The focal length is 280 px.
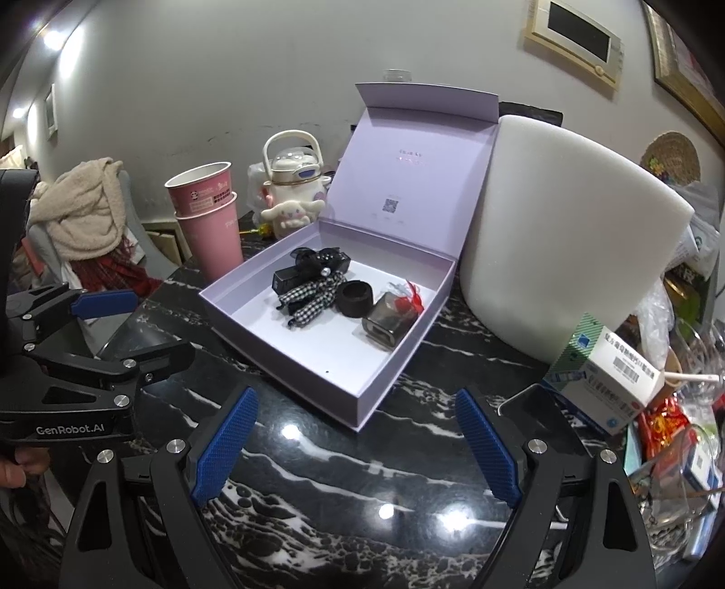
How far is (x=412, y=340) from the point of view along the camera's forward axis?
273mm

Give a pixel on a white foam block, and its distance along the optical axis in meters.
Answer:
[567,235], 0.200 meters

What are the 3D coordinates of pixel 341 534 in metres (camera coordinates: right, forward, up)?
(-0.012, 0.162, -0.172)

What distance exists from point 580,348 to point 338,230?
0.354 metres

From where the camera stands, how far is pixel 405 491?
0.189 meters

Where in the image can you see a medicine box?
(607, 381)

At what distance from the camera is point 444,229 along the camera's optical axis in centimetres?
33.4

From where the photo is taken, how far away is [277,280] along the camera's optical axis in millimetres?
314

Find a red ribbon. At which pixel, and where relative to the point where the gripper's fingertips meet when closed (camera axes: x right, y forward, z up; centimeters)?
(414, 300), offset (6.2, 17.5, 4.7)

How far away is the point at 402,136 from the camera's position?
36.1cm

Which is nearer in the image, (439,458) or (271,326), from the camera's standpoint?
(439,458)

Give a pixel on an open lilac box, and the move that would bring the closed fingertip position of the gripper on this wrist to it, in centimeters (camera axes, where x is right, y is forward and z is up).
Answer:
[317, 385], offset (-3.4, 9.2, -2.6)

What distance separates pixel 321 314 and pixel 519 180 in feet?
0.912

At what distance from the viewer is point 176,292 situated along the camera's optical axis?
0.382 metres

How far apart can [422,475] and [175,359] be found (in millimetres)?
202

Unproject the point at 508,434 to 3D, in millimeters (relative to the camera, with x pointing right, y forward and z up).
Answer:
(51, 77, -42)

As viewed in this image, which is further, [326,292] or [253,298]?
[253,298]

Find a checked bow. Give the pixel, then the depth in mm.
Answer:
[313, 290], 328 mm

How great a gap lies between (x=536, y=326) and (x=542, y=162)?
17.6 cm

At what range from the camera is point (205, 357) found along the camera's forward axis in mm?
290

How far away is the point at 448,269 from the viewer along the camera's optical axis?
33.9 centimetres

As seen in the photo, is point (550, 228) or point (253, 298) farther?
point (253, 298)
